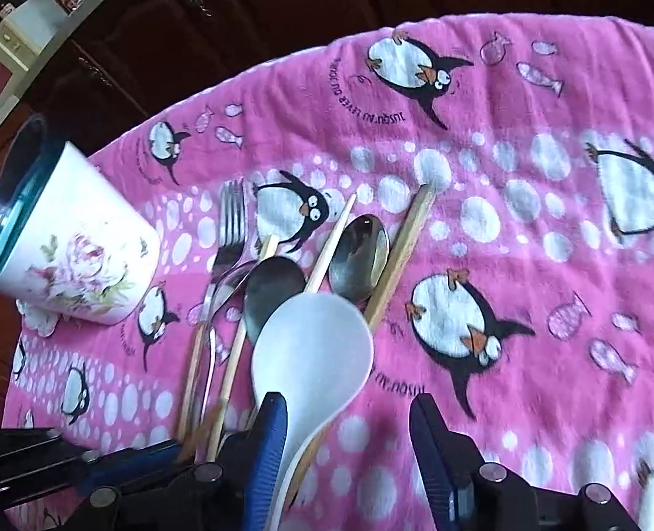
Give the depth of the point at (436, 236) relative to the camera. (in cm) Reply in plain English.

In this image, the depth of the point at (436, 236) is roughly 16.3 cm.

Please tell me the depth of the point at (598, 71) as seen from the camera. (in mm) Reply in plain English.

The point at (598, 71) sits 127 mm from the camera.

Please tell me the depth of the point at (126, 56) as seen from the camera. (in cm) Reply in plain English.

In this image, the depth of the point at (126, 56) is roughly 77.2 cm.

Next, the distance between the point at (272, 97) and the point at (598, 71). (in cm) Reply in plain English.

Straight-line distance, the point at (272, 97) to the point at (598, 71): 18.8 cm.

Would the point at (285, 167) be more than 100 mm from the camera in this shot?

Yep.

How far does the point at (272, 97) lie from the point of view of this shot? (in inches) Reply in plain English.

The depth of the point at (272, 97) is 8.3 in.

